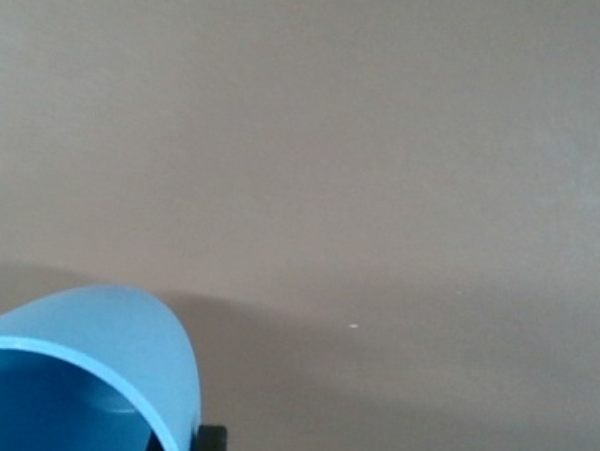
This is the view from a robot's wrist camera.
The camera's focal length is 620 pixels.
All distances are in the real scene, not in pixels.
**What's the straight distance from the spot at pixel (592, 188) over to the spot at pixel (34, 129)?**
around 0.246 m

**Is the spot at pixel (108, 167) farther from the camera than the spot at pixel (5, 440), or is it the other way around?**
the spot at pixel (108, 167)

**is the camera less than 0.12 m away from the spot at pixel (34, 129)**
no

